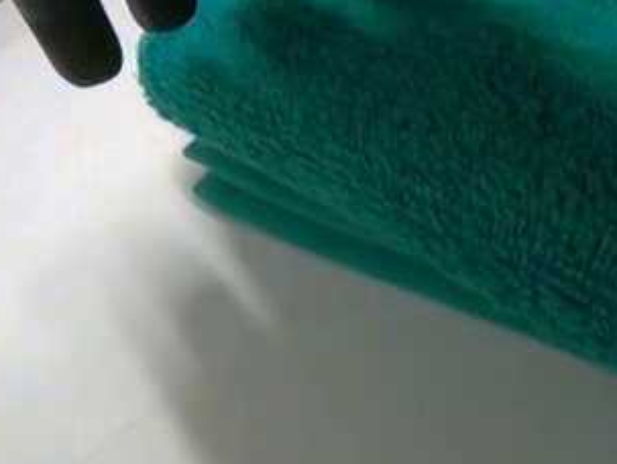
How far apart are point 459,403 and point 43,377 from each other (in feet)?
0.368

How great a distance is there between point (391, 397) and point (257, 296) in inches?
2.13

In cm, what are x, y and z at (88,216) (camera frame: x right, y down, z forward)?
(-7.0, -0.5, 26.6)

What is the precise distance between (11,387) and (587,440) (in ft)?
0.476

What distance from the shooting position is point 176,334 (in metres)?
0.196

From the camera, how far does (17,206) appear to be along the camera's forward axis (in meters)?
0.297

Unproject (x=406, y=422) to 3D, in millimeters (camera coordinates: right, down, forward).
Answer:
(18, 35, 145)

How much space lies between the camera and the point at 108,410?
0.605ft

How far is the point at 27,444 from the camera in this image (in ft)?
0.614

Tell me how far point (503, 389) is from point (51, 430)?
106mm

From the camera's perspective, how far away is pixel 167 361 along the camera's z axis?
7.45 inches

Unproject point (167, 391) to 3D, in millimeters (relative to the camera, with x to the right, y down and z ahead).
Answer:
(-31, 36, 181)

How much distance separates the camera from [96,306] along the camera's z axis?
8.69 inches

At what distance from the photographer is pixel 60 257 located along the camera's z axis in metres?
0.252

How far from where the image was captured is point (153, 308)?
0.684 ft

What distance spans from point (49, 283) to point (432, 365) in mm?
134

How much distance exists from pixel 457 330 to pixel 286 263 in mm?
56

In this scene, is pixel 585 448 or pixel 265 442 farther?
pixel 265 442

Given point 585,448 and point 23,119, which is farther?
point 23,119

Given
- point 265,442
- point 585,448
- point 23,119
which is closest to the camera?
point 585,448

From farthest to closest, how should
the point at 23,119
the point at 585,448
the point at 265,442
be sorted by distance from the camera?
1. the point at 23,119
2. the point at 265,442
3. the point at 585,448

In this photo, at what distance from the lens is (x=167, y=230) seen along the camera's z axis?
0.776 ft
